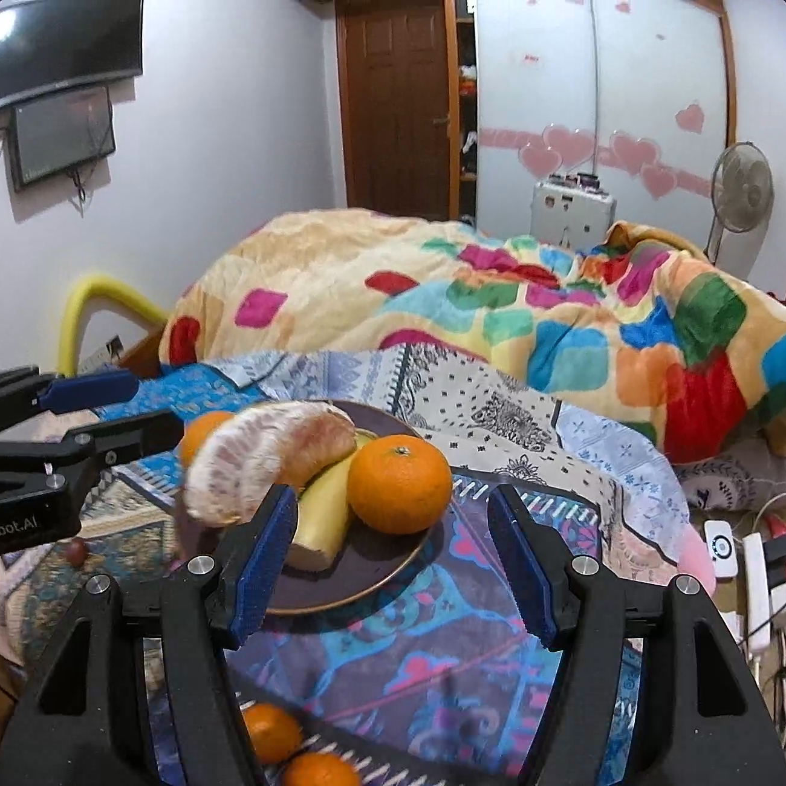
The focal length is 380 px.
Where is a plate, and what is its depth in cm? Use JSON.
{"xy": [377, 575], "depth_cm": 19.8}
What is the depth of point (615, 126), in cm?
120.7
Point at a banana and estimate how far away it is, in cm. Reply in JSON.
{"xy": [329, 502], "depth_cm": 22.0}
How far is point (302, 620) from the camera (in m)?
0.191
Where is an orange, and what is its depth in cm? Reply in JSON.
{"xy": [399, 487], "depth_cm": 20.0}
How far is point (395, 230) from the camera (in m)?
0.880
